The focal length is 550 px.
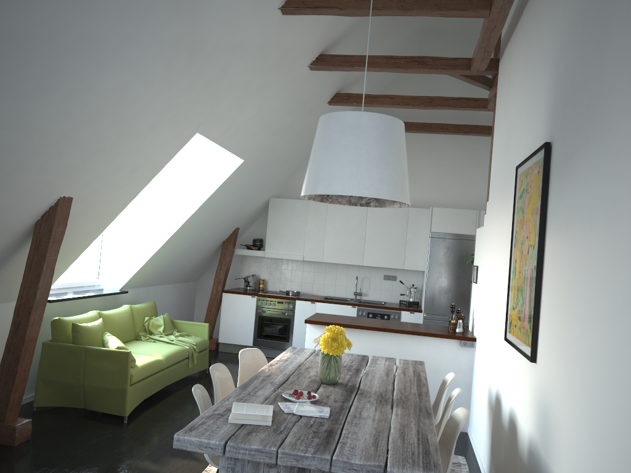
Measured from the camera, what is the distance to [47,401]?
4.87 metres

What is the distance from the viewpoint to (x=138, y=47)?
11.2 ft

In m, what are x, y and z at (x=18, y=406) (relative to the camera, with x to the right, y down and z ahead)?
(-2.26, 1.29, 4.15)

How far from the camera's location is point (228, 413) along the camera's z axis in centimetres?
270

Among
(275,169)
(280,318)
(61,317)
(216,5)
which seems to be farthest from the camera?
(280,318)

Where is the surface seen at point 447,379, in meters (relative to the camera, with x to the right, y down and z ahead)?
(0.99, 1.07, 4.09)

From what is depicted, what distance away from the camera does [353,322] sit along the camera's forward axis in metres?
5.62

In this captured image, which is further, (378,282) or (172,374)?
(378,282)

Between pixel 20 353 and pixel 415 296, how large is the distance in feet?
18.7

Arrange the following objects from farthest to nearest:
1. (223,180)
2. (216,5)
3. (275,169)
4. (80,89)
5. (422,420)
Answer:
1. (275,169)
2. (223,180)
3. (216,5)
4. (80,89)
5. (422,420)

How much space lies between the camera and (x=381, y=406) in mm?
3059

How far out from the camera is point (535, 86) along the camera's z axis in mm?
3465

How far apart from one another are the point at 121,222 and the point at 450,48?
5.28 metres

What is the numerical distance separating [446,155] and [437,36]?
1.75m

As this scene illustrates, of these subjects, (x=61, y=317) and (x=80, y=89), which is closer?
(x=80, y=89)

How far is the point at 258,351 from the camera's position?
438 centimetres

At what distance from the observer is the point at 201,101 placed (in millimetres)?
4531

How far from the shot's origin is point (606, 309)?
1.96m

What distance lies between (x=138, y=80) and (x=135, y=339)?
3.48 meters

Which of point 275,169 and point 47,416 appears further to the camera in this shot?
point 275,169

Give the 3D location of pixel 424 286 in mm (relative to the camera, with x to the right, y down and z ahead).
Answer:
(1541, 703, 7743)

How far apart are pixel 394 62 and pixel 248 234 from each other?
167 inches

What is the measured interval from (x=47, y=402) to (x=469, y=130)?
20.6ft
